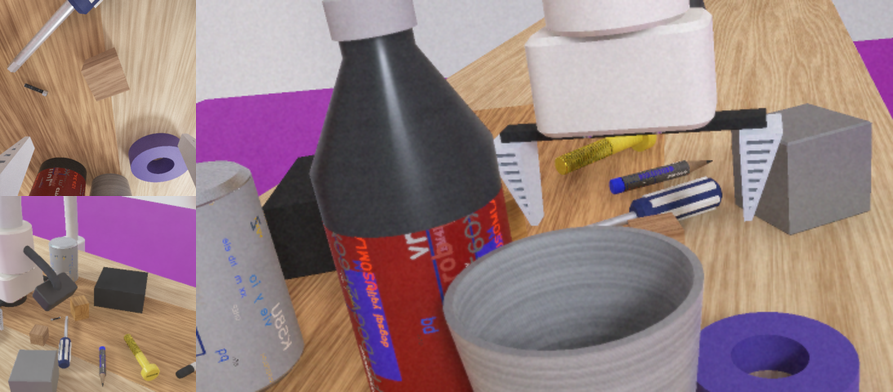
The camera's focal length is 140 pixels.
Which lies at a shorter distance from the camera: the bolt at (36, 89) or the surface at (31, 28)? the surface at (31, 28)
distance from camera to the screwdriver at (50, 28)? 0.099 metres
nearer the camera? the cube at (104, 75) or the surface at (71, 174) the cube at (104, 75)
